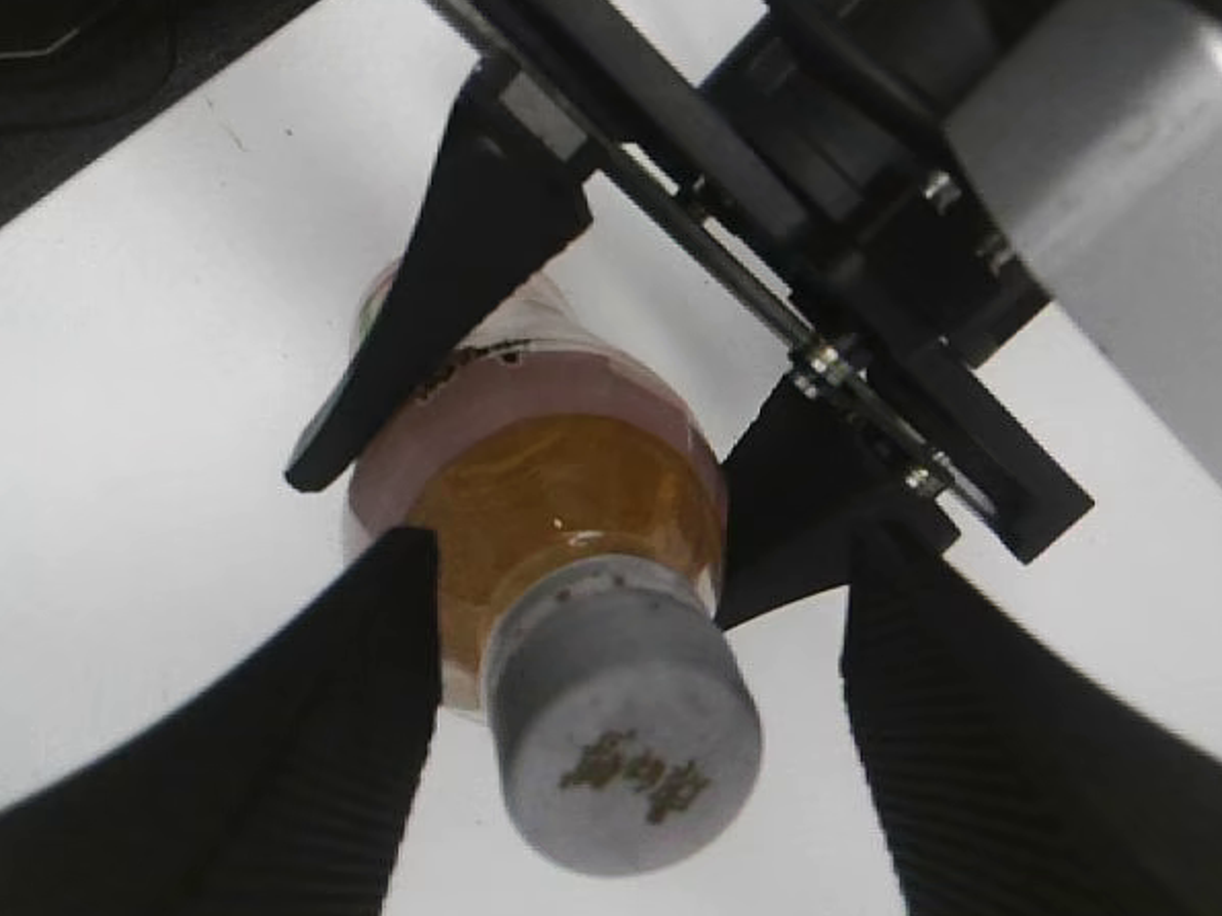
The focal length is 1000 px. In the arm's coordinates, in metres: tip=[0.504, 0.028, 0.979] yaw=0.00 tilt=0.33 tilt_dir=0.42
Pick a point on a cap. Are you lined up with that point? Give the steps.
Cap: pixel (625, 723)
Spot straight below the gripper: (650, 604)
Gap right in the image: about -0.007 m
Gap up in the image: about -0.005 m
Image right, in the arm's axes = (cos(yaw), sin(yaw)) = (cos(0.00), sin(0.00)) = (1.000, 0.000)
Image up, in the arm's axes = (-sin(yaw), cos(yaw)) = (0.000, 1.000)
Move = gap right * image right + gap up * image up = -0.007 * (1.000, 0.000) + (-0.005) * (0.000, 1.000) = (-0.007, -0.005) m
Target = tip + move = (0.504, 0.028) + (-0.007, -0.005) = (0.497, 0.023) m
Distance to move = sqrt((-0.007)^2 + (-0.005)^2) = 0.009 m
Lined up (within 0.02 m)? 0.009 < 0.02, so yes
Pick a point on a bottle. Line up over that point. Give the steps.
Bottle: pixel (561, 473)
Spot straight below the gripper: (650, 604)
Gap right in the image: about -0.004 m
Gap up in the image: about 0.008 m
Image right, in the arm's axes = (cos(yaw), sin(yaw)) = (cos(0.00), sin(0.00)) = (1.000, 0.000)
Image up, in the arm's axes = (-sin(yaw), cos(yaw)) = (0.000, 1.000)
Move = gap right * image right + gap up * image up = -0.004 * (1.000, 0.000) + 0.008 * (0.000, 1.000) = (-0.004, 0.008) m
Target = tip + move = (0.504, 0.028) + (-0.004, 0.008) = (0.500, 0.036) m
Distance to move = sqrt((-0.004)^2 + 0.008^2) = 0.009 m
Lined up to begin with (within 0.02 m)? 0.009 < 0.02, so yes
